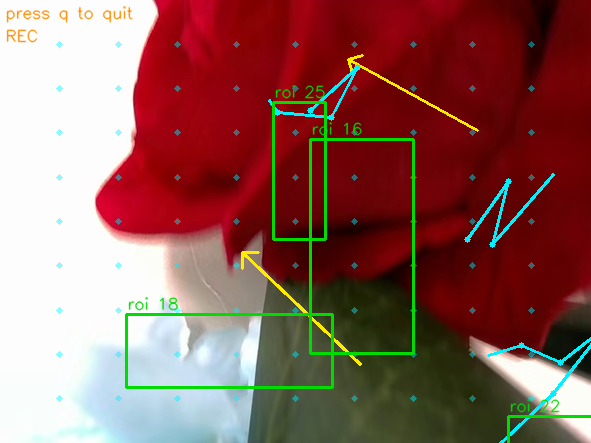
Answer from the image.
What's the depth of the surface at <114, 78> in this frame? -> From where the picture was taken, the surface at <114, 78> is about 86 millimetres away.
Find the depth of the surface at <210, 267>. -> The distance between the lens and the surface at <210, 267> is 88 millimetres.
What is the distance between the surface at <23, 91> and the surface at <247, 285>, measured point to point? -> The vector from the surface at <23, 91> to the surface at <247, 285> has a length of 67 millimetres.
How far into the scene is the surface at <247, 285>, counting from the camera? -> The surface at <247, 285> is at a depth of 91 millimetres.
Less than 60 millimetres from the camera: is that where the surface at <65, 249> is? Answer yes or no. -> No
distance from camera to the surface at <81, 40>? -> From the lens, the surface at <81, 40> is about 84 millimetres away.
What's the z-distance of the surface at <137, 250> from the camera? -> The camera is separated from the surface at <137, 250> by 84 millimetres.
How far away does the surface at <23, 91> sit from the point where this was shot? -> The surface at <23, 91> appears at a camera distance of 80 millimetres.
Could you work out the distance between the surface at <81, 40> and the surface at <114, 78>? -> The distance separating the surface at <81, 40> and the surface at <114, 78> is roughly 11 millimetres.
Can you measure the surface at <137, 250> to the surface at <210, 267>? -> The actual distance between the surface at <137, 250> and the surface at <210, 267> is close to 17 millimetres.
